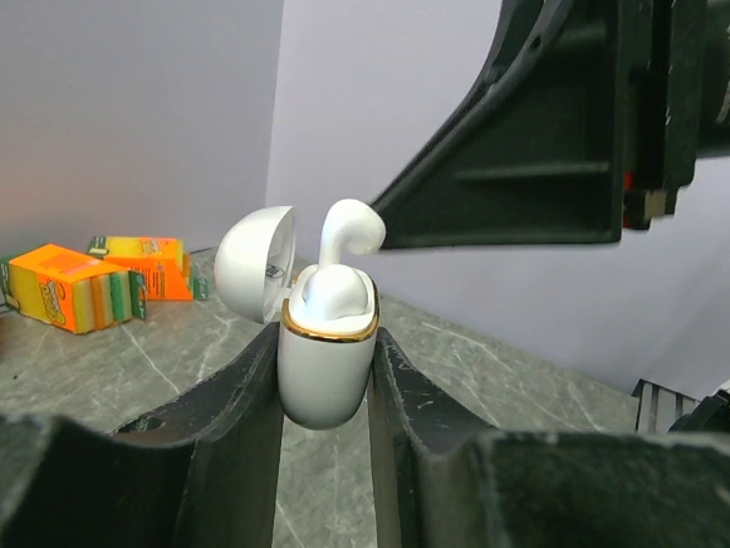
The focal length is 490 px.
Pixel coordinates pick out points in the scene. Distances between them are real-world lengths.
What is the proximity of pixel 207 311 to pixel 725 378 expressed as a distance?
69.6 centimetres

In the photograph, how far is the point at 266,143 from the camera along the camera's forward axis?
0.92 meters

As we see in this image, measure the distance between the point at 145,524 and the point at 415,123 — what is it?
30.11 inches

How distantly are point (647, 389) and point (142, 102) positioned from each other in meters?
0.82

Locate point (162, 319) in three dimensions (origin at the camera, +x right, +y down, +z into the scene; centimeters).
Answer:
(-27.1, 6.2, 64.9)

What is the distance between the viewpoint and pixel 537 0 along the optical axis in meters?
0.19

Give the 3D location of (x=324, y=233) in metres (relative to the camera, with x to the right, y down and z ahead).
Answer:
(-0.011, -0.011, 0.133)

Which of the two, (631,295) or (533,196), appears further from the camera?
(631,295)

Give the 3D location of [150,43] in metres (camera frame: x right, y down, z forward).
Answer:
(-0.301, -0.322, 0.676)

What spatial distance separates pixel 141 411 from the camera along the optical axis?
0.49 metres

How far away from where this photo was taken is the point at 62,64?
1.963 feet

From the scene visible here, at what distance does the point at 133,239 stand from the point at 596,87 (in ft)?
2.24

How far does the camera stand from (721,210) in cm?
59.8

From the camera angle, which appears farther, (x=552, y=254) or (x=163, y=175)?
(x=163, y=175)

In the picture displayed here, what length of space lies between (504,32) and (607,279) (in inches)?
22.71

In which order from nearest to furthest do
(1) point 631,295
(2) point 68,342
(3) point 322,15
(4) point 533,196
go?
(4) point 533,196 → (2) point 68,342 → (1) point 631,295 → (3) point 322,15

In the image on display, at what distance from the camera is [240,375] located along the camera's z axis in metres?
0.10

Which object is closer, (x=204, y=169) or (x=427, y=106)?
(x=427, y=106)

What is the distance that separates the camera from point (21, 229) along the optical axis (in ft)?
2.07

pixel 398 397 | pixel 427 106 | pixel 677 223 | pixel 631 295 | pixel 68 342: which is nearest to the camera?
pixel 398 397

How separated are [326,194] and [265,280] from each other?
784 mm

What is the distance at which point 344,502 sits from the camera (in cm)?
43.4

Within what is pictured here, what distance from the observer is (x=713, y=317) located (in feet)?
2.08
